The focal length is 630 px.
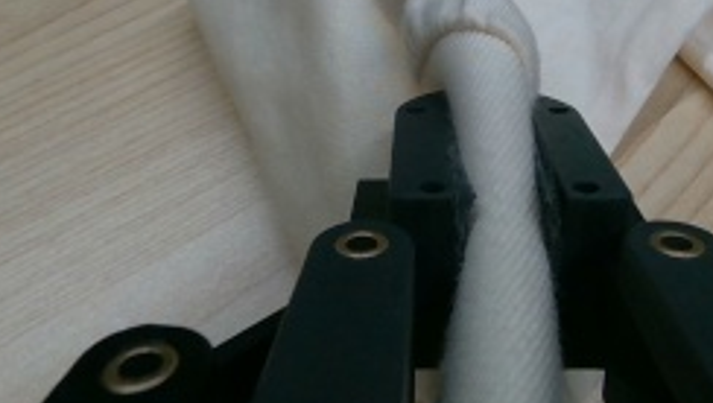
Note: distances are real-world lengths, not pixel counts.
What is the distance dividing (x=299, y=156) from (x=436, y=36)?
0.144 ft

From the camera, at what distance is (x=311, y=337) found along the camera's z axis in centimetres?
6.4

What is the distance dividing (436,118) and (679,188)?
95 mm

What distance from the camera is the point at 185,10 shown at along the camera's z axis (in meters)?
0.190

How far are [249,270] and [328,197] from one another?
0.030m

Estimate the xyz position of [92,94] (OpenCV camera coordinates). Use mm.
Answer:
(-70, -29, 176)

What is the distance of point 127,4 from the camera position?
19.1 centimetres

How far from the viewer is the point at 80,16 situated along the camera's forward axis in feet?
0.619

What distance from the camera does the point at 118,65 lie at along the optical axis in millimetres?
180

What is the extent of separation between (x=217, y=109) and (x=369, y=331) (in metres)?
0.122

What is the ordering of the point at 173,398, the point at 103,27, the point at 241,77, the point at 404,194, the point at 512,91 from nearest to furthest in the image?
the point at 173,398
the point at 404,194
the point at 512,91
the point at 241,77
the point at 103,27

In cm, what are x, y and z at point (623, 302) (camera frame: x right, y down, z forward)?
(3.2, 1.2, 7.5)

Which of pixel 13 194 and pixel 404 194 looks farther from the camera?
pixel 13 194

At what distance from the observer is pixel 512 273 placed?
82 mm

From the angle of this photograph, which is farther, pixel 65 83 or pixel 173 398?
pixel 65 83

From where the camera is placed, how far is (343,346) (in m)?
0.063

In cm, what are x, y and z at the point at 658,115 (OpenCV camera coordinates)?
(8.6, -2.4, 17.0)

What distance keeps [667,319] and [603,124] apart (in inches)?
4.38

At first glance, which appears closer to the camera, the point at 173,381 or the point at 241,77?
the point at 173,381

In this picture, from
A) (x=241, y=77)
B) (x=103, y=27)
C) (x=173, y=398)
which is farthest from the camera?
(x=103, y=27)

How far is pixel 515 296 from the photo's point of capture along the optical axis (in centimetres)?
8.1

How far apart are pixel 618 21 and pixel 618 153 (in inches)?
1.50

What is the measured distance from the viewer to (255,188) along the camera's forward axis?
0.532 ft
